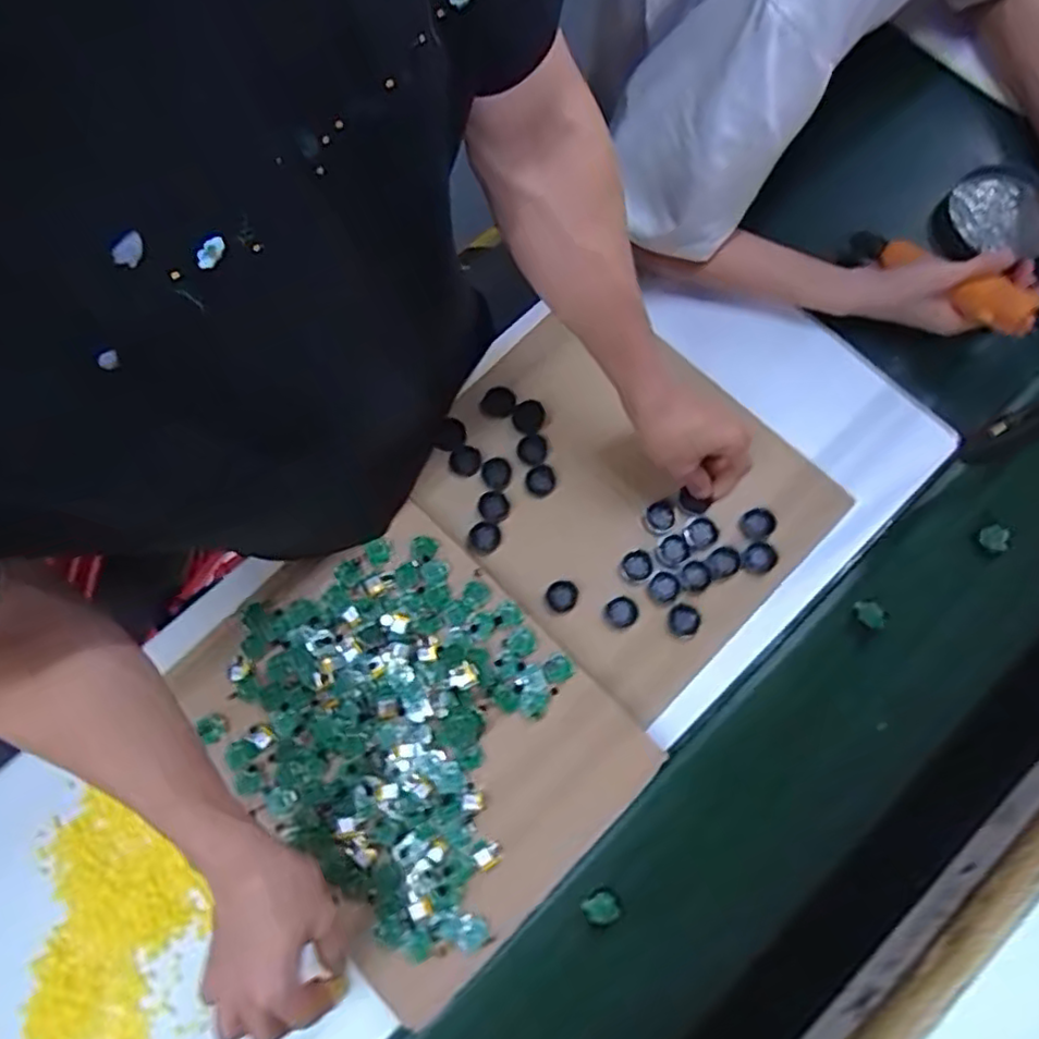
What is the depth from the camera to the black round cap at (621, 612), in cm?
64.2
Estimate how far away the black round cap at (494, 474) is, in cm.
67.7
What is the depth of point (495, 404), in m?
0.683
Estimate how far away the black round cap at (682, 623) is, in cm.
62.9
